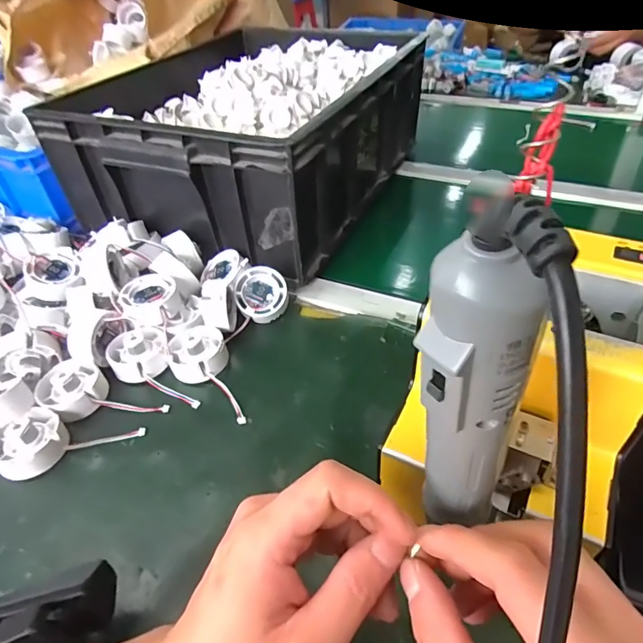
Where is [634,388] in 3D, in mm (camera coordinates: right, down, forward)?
(156, 33, 229)

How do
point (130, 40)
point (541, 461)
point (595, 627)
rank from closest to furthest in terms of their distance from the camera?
point (595, 627) < point (541, 461) < point (130, 40)

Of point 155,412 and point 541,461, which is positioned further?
point 155,412

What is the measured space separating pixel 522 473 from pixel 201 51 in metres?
0.787

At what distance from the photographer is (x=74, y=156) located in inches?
21.30

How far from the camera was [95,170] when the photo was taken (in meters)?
0.541

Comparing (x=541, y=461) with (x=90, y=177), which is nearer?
(x=541, y=461)

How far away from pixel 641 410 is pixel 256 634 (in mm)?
212

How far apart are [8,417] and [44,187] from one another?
0.345 meters

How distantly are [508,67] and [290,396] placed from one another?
39.30 inches

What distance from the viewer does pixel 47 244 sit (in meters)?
0.580

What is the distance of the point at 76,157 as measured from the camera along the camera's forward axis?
1.775 feet

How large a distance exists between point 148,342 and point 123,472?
0.129m

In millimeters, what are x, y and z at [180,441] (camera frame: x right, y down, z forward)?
(-118, 101, 385)

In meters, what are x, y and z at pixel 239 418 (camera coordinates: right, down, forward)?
(-0.071, 0.084, 0.396)

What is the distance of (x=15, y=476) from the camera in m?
0.361

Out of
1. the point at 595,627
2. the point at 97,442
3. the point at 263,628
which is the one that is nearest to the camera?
the point at 595,627

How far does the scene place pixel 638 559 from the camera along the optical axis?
357 millimetres

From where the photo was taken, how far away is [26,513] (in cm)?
33.7

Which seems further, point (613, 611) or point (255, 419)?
point (255, 419)

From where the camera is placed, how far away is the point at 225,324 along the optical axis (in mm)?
453

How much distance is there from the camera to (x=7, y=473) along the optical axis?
36.2cm

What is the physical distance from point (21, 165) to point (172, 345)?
1.116 feet
